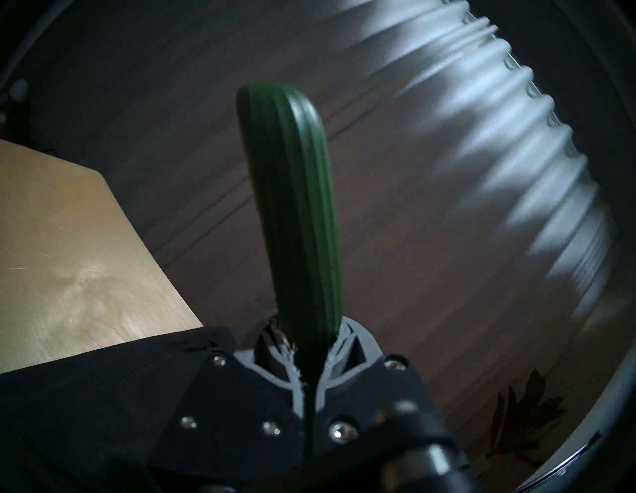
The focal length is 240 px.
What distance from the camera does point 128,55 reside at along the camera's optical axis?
106.2cm

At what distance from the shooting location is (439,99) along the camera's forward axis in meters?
1.145

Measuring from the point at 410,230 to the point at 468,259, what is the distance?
0.333 m

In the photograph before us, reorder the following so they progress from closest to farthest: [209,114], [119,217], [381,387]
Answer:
[381,387] < [119,217] < [209,114]

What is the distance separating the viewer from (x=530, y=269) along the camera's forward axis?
1.142 m

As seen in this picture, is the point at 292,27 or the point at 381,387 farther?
the point at 292,27

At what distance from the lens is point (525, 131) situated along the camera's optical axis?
1178mm

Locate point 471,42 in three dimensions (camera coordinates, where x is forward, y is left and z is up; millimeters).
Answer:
(1149, -943, 1212)

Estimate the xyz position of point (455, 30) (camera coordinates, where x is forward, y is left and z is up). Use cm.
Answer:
(113.6, -83.2, 127.1)

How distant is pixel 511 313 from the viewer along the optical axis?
1120mm

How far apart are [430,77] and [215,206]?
50.29 inches

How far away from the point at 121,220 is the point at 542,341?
1915 mm

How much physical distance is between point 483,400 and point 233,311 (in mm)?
1387

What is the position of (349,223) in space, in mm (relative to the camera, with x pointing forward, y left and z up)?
(1130, -164, 104)

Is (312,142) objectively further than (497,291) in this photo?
No

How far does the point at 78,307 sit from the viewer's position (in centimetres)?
24.9

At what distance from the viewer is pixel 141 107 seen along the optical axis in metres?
1.065

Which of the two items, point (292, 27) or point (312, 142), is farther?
point (292, 27)

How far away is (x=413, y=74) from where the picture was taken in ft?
3.703

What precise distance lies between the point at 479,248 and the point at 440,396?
30.37 inches

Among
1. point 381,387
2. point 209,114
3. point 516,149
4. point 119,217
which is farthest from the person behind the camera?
point 516,149

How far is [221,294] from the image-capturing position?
1.100 meters

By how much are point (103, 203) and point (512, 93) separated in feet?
6.437
